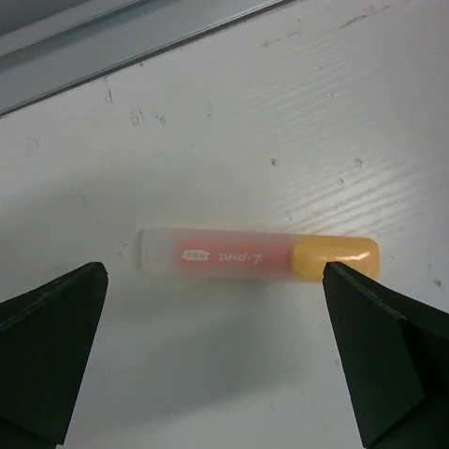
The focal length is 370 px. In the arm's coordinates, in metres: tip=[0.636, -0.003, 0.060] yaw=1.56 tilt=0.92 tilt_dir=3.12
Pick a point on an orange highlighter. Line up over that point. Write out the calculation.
Orange highlighter: at (255, 253)
Where the gripper would land: (215, 264)
Offset right in the picture ≈ 0.020 m
Offset up in the picture ≈ 0.005 m
Picture right, in the arm's axes = (cos(yaw), sin(yaw)) = (cos(1.56), sin(1.56)) = (0.011, 1.000)
Picture up, in the arm's axes = (-sin(yaw), cos(yaw)) = (-1.000, 0.011)
Move = offset right × picture right + offset up × picture up = 0.020 × (0.011, 1.000) + 0.005 × (-1.000, 0.011) = (-0.005, 0.020) m
New position = tip + move = (0.636, -0.003) + (-0.005, 0.020) = (0.631, 0.017) m
Length of the move = √((-0.005)² + 0.020²) = 0.021 m
Lined up already (within 0.02 m)? 0.021 ≥ 0.02, so no
